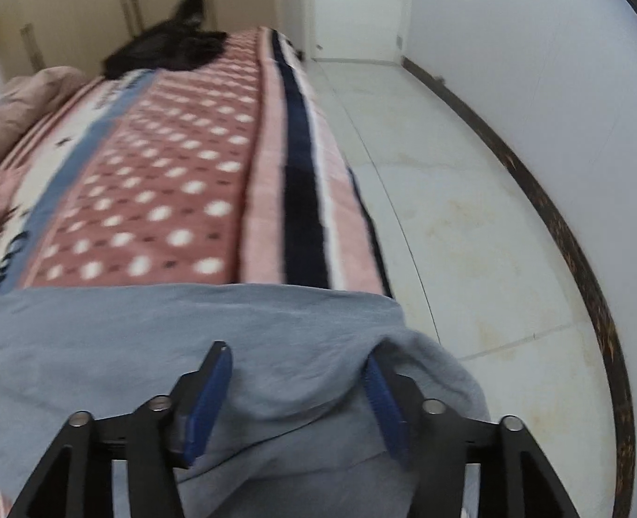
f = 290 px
Which of these is closer to the viewer: pixel (238, 452) or the floor seen at (463, 237)? Tell me briefly.

Pixel (238, 452), by the look of it.

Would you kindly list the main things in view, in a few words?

Gripper jaws, cloth, bed, patterned cover, dark fabric, tiled floor, wall, door.

Which is the more faraway one, pixel (317, 182) or pixel (115, 377)? Tell me briefly.

Pixel (317, 182), I'd say.

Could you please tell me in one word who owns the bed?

Unknown

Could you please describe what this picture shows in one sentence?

A two-jawed gripper is holding a grey-blue cloth over a bed with a patterned cover, beside a pale tiled floor and a white wall.

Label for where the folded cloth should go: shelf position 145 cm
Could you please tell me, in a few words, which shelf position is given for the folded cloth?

145 cm

How far back from the lens is pixel (365, 209) in m? Tell me briefly.

0.271 meters or so.

does pixel (201, 55) sit closer to the lens than pixel (369, 512) does
True or false?

false

